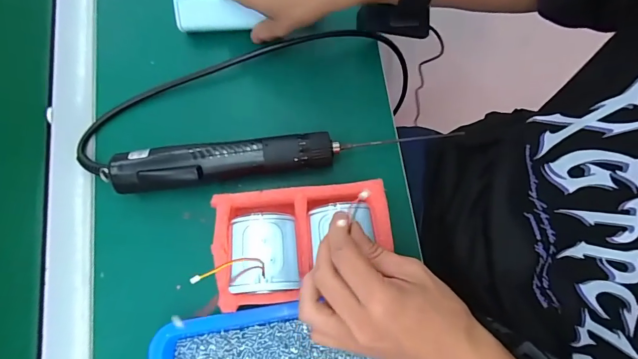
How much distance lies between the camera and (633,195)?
24.0 cm

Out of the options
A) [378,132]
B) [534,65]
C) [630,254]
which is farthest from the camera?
[534,65]

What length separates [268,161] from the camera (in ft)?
1.119

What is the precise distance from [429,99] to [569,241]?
1.703ft

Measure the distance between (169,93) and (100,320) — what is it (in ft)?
0.720

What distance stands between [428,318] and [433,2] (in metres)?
0.272

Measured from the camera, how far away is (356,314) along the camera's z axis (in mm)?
228

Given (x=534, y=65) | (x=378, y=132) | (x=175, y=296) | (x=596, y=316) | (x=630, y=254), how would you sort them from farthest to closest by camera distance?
(x=534, y=65) → (x=378, y=132) → (x=175, y=296) → (x=596, y=316) → (x=630, y=254)

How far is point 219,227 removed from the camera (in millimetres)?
313

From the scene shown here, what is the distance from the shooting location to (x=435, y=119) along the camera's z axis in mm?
793

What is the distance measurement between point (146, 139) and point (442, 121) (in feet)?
1.981

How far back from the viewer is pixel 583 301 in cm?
28.9

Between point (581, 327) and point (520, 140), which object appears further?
point (520, 140)

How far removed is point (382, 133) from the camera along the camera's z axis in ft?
1.291

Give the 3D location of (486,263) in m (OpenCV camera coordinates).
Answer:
(0.164, 0.083, 0.372)

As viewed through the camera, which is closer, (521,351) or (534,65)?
(521,351)

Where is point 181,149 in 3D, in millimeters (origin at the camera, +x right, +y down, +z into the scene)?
(-124, -27, 341)

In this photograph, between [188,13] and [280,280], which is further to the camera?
[188,13]

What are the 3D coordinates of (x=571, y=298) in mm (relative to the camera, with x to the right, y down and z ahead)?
(200, 94, 302)

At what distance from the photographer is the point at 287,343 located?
12.73 inches

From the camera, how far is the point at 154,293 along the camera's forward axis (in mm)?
346

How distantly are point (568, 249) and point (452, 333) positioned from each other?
0.437 feet

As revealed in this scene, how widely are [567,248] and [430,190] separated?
19.9 centimetres
